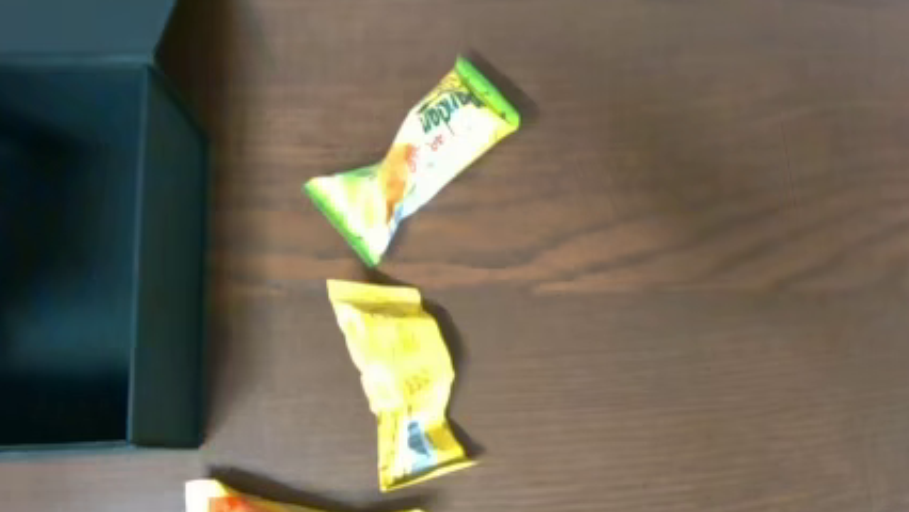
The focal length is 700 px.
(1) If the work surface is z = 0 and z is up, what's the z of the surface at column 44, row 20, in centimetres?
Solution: 6.7 cm.
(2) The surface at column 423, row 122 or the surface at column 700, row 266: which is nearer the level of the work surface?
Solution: The surface at column 700, row 266.
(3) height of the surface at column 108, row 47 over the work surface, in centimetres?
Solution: 7.8 cm.
